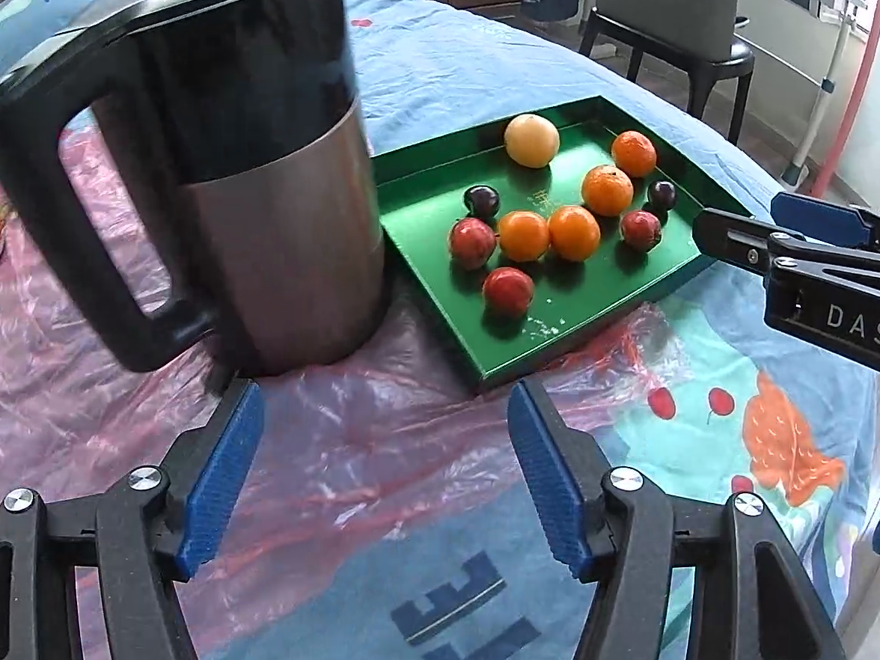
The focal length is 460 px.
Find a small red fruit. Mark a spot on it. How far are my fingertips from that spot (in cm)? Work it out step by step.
Where the fingertips would meet: at (380, 388), depth: about 13.1 cm
Small red fruit: at (473, 240), depth: about 31.4 cm
Ahead = object depth - fingertip depth = 31.4 - 13.1 = 18.3 cm
Right of the fingertips: about 6.4 cm
Down from the fingertips: about -5.4 cm
Distance = sqrt(ahead^2 + right^2 + down^2) = sqrt(18.3^2 + 6.4^2 + (-5.4)^2) = 20.1 cm
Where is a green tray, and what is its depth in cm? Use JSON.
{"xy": [423, 179], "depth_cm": 40.3}
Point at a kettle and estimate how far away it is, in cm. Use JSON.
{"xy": [211, 68], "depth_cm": 14.7}
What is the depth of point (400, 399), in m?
0.259
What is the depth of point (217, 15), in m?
0.134
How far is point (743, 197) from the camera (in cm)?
34.7
